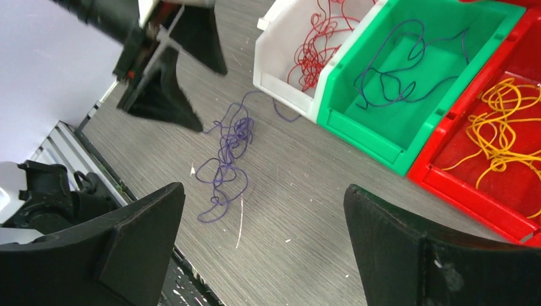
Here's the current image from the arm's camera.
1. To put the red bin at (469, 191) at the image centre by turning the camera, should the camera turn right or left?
Right.
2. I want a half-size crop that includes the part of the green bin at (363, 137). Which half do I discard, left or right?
Left.
